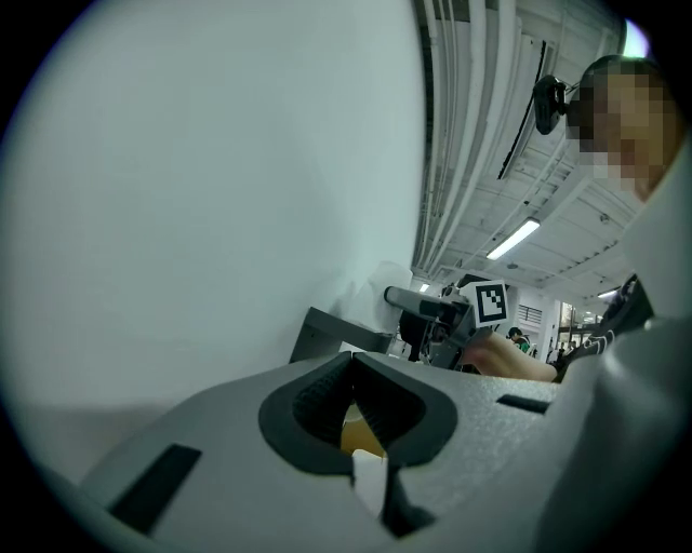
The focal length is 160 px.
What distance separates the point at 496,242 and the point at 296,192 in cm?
338.5

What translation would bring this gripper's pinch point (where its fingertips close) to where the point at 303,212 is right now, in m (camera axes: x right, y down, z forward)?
(-0.047, -0.108, 0.024)

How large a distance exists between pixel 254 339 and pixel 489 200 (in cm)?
264.7

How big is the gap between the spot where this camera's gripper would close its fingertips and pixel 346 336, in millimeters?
52

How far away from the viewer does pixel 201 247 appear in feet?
0.23

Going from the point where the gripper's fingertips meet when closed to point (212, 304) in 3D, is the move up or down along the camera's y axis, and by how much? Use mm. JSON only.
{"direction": "up", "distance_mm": 36}

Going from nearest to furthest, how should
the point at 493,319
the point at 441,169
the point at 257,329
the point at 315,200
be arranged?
the point at 257,329 → the point at 315,200 → the point at 493,319 → the point at 441,169

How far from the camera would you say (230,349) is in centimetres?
9.8

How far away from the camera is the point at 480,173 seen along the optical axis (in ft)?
3.57

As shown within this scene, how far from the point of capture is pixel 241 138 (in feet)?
0.22

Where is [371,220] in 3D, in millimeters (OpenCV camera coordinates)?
(46, -106, 305)

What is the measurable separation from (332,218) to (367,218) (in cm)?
11.8

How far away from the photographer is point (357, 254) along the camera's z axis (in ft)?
0.92

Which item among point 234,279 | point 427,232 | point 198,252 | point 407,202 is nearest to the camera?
point 198,252

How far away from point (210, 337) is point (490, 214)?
2.89 m

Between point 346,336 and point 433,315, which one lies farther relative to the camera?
point 433,315

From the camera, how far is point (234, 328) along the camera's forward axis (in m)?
0.10

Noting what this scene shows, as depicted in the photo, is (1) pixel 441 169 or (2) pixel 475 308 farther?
(1) pixel 441 169

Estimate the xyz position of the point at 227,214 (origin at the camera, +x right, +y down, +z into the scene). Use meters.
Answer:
(-0.068, -0.035, 0.077)

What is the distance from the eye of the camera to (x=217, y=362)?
0.09 metres

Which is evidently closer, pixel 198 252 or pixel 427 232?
pixel 198 252

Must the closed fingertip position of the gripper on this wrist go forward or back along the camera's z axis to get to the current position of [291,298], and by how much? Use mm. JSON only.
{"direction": "forward", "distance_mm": 40}

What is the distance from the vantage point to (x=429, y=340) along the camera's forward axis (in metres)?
0.24

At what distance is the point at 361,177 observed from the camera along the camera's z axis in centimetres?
21.8

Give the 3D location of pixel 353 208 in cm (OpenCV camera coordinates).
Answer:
(0.7, -9.3, 21.8)

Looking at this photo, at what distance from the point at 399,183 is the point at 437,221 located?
2074 mm

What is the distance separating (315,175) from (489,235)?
10.678 ft
